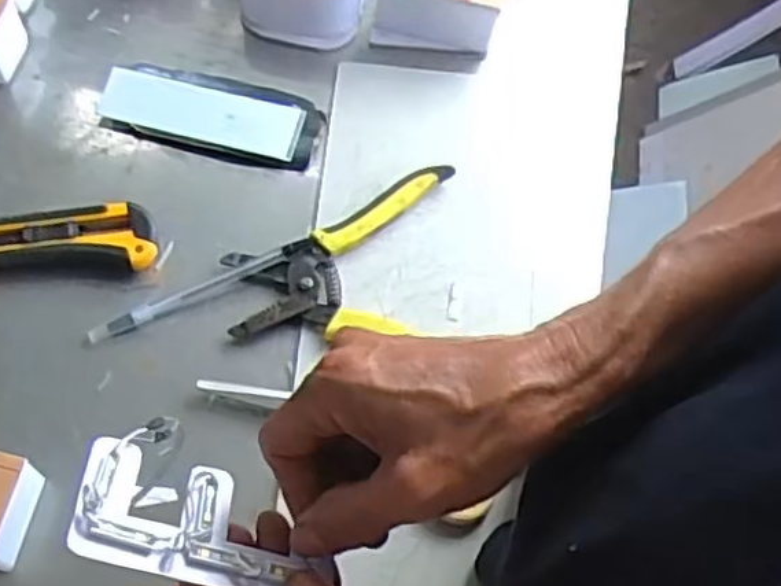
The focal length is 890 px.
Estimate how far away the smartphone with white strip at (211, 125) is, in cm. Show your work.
Edges: (102, 90), (318, 140)
Actual size ≈ 14.9 cm
Apparent size = √((318 - 102)² + (140 - 90)²) = 222 px
Depth = focal length × actual size / apparent size = 890 × 14.9 / 222 = 59.7 cm
